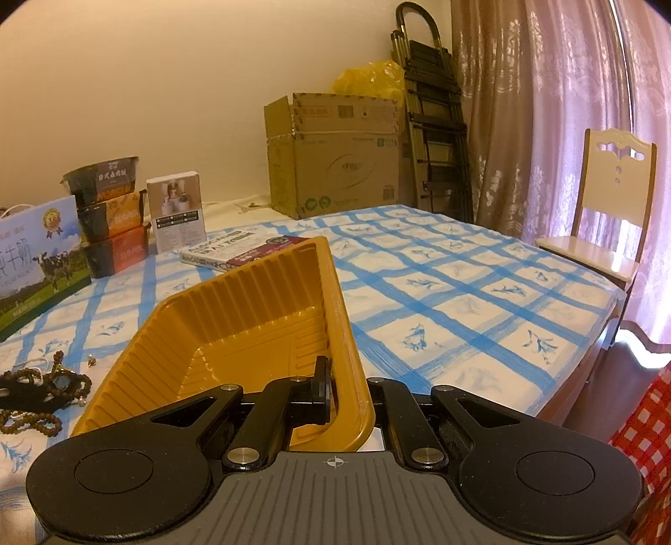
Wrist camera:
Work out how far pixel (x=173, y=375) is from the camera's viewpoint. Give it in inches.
9.9

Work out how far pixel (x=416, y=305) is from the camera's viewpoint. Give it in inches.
16.5

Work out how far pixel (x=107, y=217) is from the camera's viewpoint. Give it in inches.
21.2

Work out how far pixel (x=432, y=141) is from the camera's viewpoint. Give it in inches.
59.7

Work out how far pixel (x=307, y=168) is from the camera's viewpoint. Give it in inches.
35.1

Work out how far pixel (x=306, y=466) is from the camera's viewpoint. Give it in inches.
2.1

